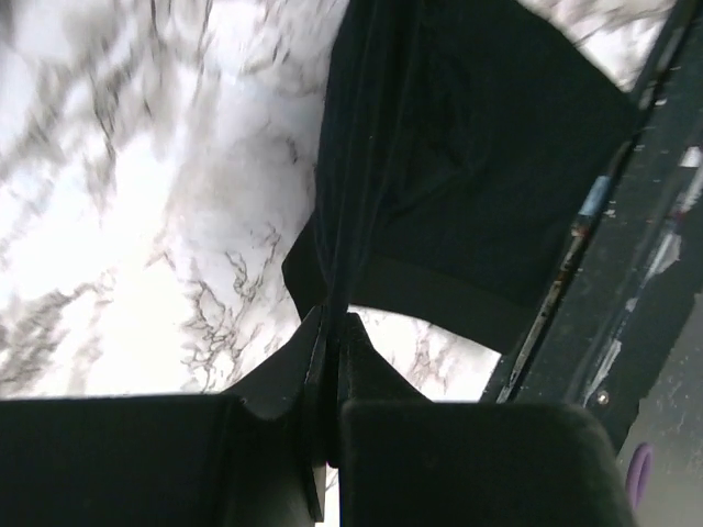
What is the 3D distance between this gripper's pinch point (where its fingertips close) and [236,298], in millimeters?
143

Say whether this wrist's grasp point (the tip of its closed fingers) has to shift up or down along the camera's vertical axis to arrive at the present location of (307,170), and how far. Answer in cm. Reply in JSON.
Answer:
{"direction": "up", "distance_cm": 8.0}

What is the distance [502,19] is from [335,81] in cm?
11.7

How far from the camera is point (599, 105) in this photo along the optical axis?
0.301 metres

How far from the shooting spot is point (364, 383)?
0.081 meters

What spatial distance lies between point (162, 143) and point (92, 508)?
0.828ft

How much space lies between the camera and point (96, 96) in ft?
0.767

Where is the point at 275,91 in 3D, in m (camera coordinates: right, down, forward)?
(-0.047, -0.105, 0.255)

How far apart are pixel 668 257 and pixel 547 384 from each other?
0.469ft

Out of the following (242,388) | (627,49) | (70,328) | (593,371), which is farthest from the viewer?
(593,371)

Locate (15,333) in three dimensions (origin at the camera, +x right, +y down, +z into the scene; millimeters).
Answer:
(-198, 38, 249)

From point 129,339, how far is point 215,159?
12.3 centimetres

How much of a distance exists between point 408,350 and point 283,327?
3.60 inches

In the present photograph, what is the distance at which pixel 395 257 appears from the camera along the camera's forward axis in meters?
0.284

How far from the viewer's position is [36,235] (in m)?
0.241

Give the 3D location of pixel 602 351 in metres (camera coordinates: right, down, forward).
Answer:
(0.205, 0.069, 0.353)

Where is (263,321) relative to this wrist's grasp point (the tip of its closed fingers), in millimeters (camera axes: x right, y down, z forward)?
(-53, 16, 132)

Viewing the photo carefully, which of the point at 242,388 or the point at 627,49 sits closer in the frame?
the point at 242,388

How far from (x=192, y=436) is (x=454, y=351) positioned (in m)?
0.305

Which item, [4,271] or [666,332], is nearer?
[4,271]

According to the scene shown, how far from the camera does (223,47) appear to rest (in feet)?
0.799

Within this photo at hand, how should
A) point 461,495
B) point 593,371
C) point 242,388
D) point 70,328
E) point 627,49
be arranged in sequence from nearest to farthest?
1. point 461,495
2. point 242,388
3. point 70,328
4. point 627,49
5. point 593,371

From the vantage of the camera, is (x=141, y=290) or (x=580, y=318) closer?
(x=141, y=290)

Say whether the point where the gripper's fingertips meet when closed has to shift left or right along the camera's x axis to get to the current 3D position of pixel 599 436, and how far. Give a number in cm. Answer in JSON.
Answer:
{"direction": "right", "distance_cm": 2.5}

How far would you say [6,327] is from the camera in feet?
0.810

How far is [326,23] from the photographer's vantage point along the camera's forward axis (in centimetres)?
25.4

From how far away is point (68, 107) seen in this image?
232 mm
